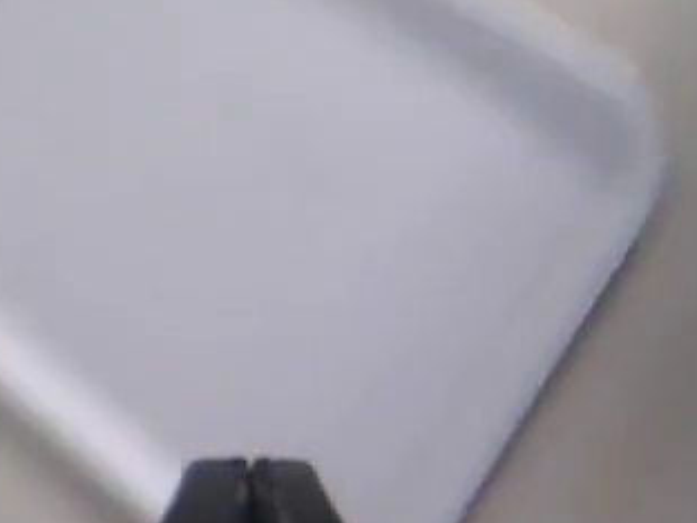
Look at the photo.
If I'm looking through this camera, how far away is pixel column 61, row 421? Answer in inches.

15.9 in

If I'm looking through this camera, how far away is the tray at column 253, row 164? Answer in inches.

15.3 in

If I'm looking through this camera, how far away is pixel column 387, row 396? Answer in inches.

14.6 in

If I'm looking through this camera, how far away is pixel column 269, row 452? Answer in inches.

15.0 in

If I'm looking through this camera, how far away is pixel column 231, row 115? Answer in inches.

15.4 in

